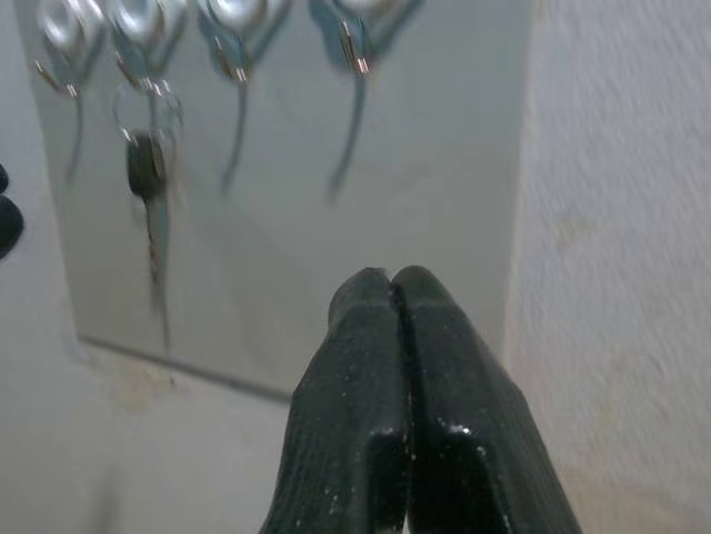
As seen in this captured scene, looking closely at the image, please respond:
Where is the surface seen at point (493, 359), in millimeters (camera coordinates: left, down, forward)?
(-21, 15, 68)

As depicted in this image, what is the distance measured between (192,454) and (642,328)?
0.902 feet

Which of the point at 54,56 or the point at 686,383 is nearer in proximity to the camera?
the point at 686,383

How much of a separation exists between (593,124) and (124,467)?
0.384 m

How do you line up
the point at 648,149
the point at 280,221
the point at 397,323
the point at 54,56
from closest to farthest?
the point at 397,323
the point at 648,149
the point at 280,221
the point at 54,56

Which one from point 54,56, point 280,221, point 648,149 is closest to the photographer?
point 648,149

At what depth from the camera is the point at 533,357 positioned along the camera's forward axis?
0.182 meters

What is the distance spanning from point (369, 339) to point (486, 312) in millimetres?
127

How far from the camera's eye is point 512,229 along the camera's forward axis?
17.2cm

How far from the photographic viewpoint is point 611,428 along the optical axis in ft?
0.578

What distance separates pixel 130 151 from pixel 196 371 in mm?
133

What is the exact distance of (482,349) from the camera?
0.069 m

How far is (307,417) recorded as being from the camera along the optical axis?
59 millimetres

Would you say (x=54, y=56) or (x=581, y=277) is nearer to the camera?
(x=581, y=277)

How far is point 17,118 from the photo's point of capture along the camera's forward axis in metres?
0.296

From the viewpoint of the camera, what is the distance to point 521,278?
17.6 cm

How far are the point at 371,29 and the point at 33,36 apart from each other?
0.713 feet

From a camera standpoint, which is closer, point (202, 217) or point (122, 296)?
point (202, 217)

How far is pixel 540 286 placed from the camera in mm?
174

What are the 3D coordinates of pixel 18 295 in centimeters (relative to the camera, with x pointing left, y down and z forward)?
(26.8, 2.8, 35.9)

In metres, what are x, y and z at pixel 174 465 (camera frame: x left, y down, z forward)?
(0.126, 0.144, 0.315)

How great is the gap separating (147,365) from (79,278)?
0.254 ft

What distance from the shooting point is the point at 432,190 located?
180 mm
